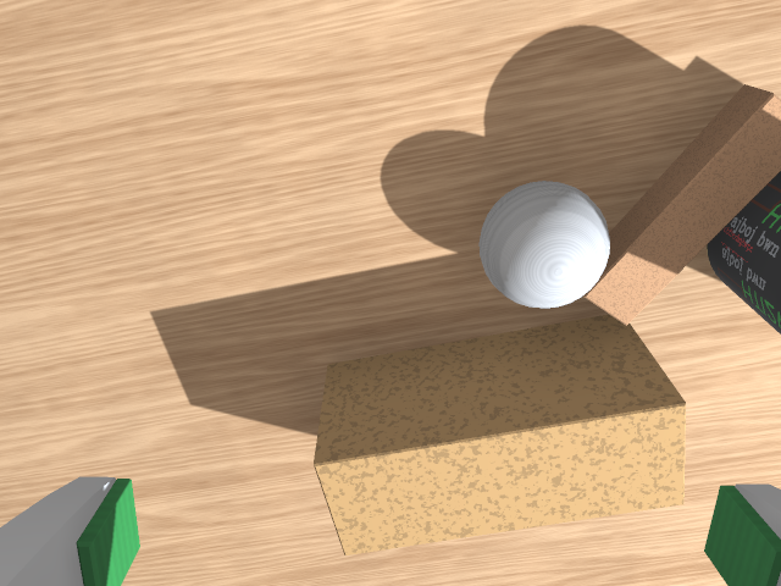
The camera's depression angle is 63 degrees.
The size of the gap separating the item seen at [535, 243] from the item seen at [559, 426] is 3 centimeters.
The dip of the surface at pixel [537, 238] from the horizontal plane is 35 degrees.
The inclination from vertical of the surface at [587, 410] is 0 degrees.
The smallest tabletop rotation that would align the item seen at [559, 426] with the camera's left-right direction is 12 degrees.
